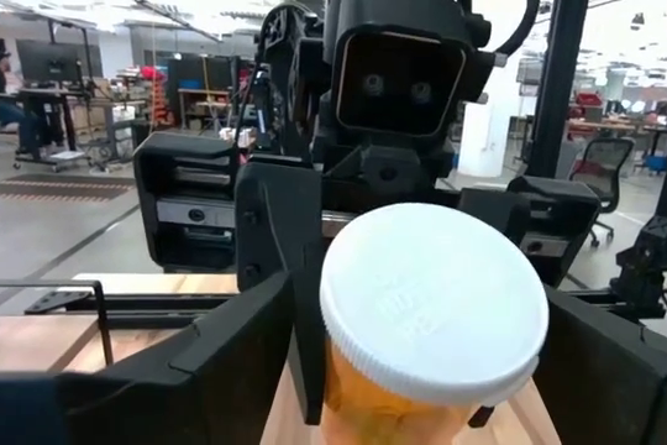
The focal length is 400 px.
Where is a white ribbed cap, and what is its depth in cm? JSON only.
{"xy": [434, 302], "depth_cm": 7.4}
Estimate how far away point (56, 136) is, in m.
4.679
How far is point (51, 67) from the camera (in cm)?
447.3
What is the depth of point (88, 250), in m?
2.791
